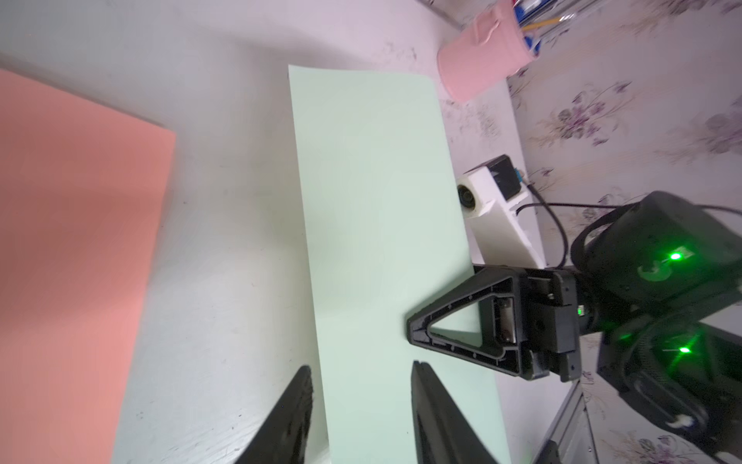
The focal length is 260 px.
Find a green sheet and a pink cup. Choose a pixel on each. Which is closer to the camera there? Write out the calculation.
Green sheet: pixel (382, 213), depth ~ 18.2 cm
Pink cup: pixel (485, 55), depth ~ 36.7 cm
Depths: 18.2 < 36.7
Closer: green sheet
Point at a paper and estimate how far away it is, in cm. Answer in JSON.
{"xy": [83, 158], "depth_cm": 15.0}
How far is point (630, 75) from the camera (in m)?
0.502
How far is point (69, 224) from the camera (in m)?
0.143
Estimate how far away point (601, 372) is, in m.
0.209
